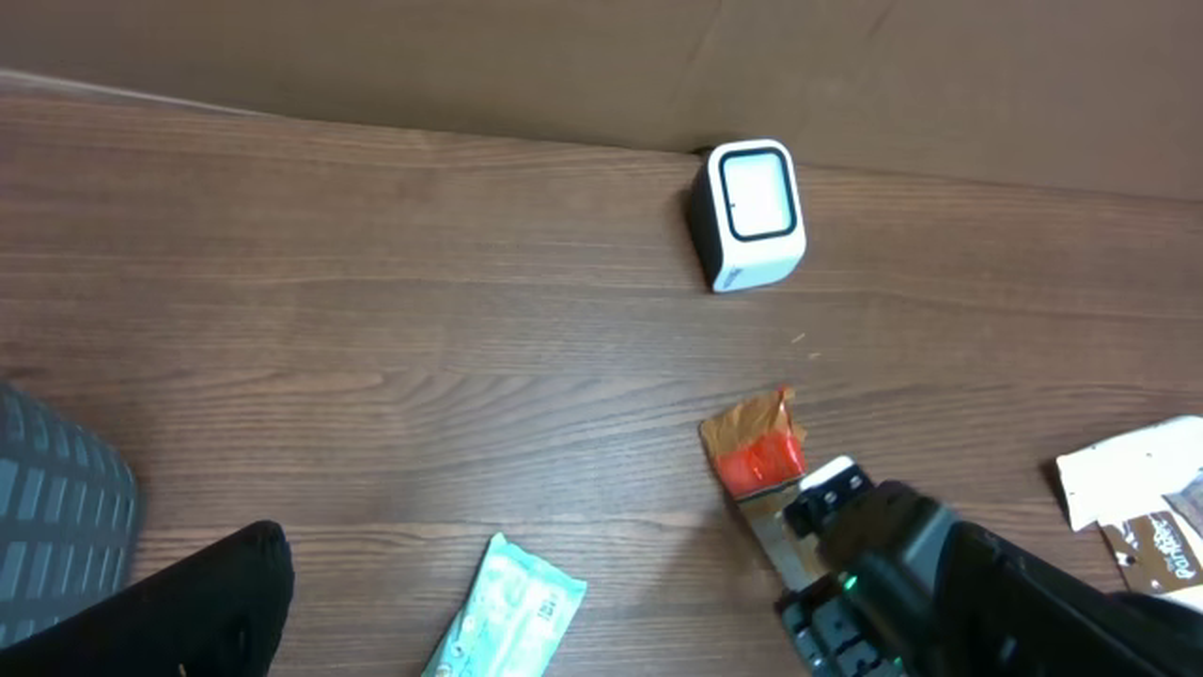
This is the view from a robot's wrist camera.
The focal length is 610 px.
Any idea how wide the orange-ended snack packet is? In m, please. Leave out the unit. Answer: 0.086
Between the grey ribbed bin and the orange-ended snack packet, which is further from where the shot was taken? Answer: orange-ended snack packet
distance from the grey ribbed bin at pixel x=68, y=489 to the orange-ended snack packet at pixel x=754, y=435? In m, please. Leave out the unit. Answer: 0.465
